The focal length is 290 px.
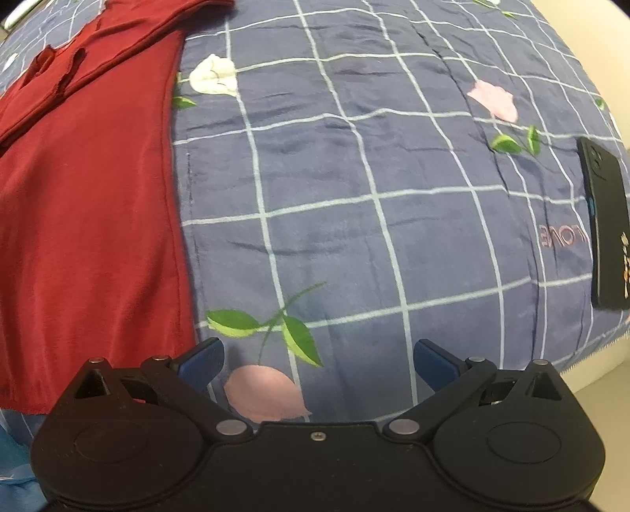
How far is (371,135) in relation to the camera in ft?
0.597

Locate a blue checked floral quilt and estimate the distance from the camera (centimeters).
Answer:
(353, 197), 17.5 centimeters

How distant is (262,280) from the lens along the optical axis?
0.172 m

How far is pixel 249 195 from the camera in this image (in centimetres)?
17.8

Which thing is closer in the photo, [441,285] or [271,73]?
[441,285]

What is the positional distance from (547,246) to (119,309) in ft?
1.027

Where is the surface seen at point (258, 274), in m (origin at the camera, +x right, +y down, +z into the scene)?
(-0.036, 0.001, 0.172)

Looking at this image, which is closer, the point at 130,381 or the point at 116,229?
the point at 130,381

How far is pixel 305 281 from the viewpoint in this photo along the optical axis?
171 millimetres

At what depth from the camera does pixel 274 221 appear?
0.175m

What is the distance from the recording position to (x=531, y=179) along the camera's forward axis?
7.12 inches

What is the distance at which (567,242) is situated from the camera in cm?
17.6

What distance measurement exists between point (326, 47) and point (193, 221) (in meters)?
0.176

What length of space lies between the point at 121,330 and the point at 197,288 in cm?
6.5

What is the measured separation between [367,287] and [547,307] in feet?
0.478

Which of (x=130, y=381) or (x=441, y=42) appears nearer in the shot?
(x=130, y=381)

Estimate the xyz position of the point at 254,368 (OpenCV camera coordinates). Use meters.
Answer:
(-0.038, 0.057, 0.167)

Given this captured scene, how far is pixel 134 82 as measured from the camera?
0.603ft
